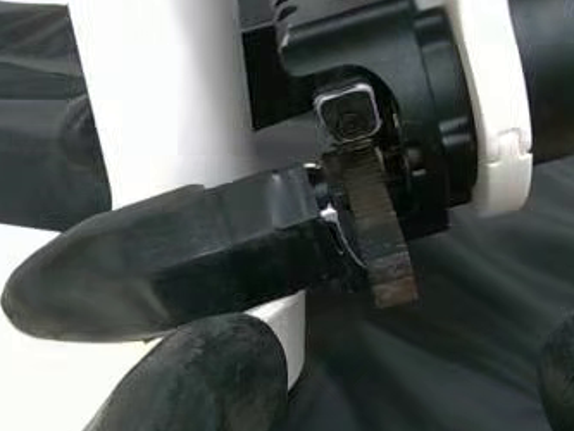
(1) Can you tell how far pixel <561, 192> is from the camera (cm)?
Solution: Around 30 cm
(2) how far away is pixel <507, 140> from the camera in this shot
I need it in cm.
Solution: Around 13 cm
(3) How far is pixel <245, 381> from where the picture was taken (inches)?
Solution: Around 3 in
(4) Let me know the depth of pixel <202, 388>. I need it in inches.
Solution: Around 3 in
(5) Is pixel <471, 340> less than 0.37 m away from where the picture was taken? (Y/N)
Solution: Y
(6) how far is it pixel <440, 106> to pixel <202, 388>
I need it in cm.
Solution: Around 8 cm
